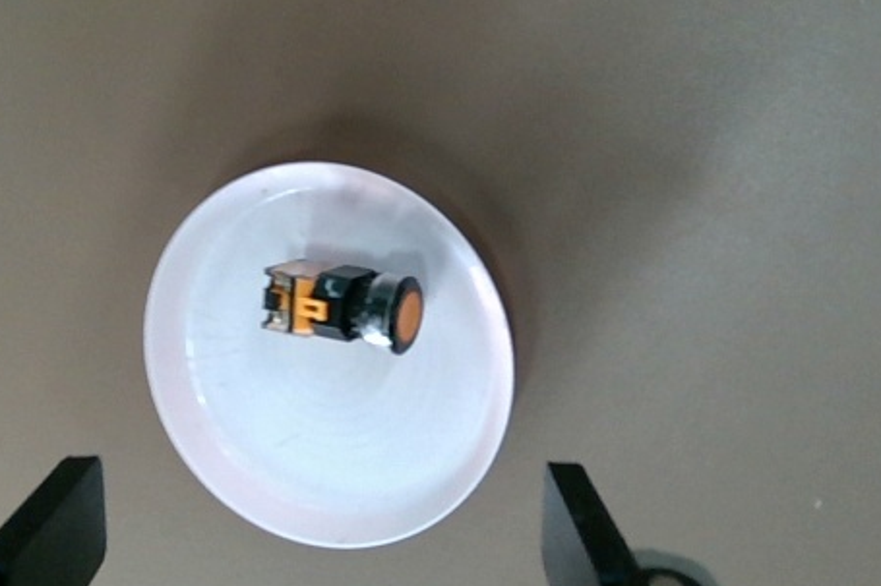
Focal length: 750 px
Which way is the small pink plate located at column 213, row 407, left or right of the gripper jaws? Looks like left.
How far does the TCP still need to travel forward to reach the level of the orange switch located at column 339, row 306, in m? That'd be 0.159 meters.
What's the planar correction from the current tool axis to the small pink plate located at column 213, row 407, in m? It's 0.073 meters left and 0.069 meters down in the gripper's frame.
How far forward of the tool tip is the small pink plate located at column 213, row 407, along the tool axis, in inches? Roughly 8.6 inches.
